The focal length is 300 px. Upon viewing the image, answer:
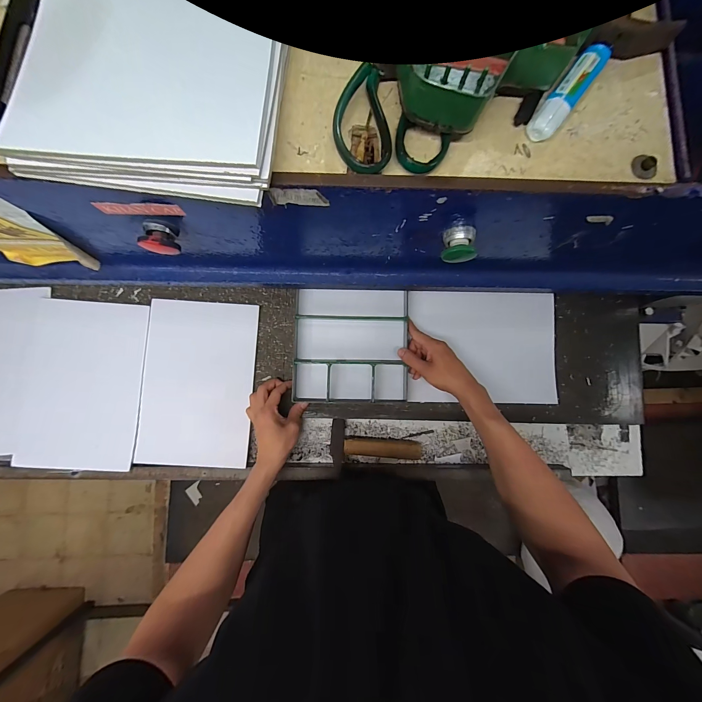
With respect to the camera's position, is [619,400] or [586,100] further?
[619,400]

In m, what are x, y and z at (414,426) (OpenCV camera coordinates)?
(0.124, 0.147, 0.584)

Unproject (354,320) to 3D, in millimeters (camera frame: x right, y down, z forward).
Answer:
(7, -60, 589)

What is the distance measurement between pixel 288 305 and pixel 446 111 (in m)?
0.401

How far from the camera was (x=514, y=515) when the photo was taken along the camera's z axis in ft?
1.302

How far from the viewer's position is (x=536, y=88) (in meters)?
0.260

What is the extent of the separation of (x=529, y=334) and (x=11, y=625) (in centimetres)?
213.6

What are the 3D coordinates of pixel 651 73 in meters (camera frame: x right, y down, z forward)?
(0.279, -0.257, 0.278)

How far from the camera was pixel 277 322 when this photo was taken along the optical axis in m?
0.571

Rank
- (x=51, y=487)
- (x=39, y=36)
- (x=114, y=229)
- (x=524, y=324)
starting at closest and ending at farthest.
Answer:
(x=39, y=36) < (x=114, y=229) < (x=524, y=324) < (x=51, y=487)

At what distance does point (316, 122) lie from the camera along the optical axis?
0.891 ft

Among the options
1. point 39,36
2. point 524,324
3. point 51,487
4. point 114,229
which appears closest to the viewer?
point 39,36

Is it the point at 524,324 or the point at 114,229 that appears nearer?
the point at 114,229

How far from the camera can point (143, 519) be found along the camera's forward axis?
4.745 ft

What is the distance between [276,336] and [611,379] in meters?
0.652

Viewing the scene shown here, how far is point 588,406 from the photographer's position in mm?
575

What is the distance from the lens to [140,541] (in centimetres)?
147.0

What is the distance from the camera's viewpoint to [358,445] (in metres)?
0.556

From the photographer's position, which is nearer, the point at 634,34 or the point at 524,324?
the point at 634,34

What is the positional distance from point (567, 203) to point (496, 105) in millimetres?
111

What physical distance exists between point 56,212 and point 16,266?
21.8cm

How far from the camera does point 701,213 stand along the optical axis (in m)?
0.291

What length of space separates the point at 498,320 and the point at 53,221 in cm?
66.1
